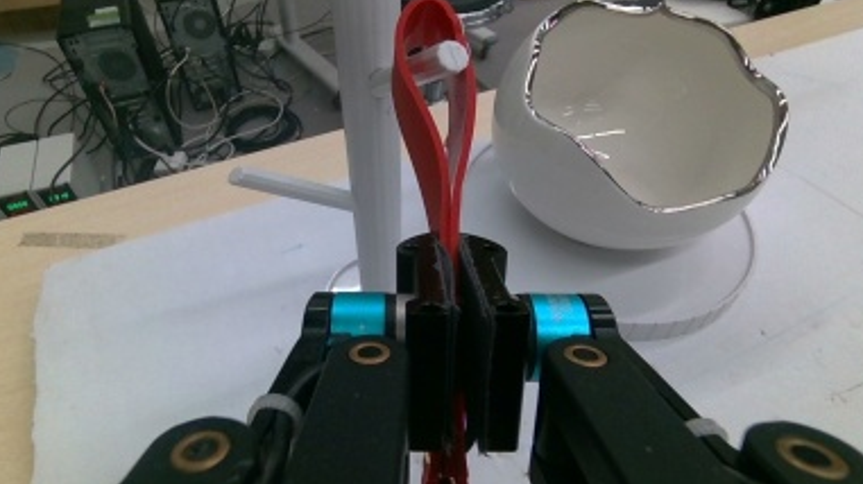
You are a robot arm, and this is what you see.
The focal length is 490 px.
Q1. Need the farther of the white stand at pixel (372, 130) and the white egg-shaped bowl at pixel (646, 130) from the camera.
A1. The white egg-shaped bowl

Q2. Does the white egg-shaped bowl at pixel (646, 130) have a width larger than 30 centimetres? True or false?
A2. False

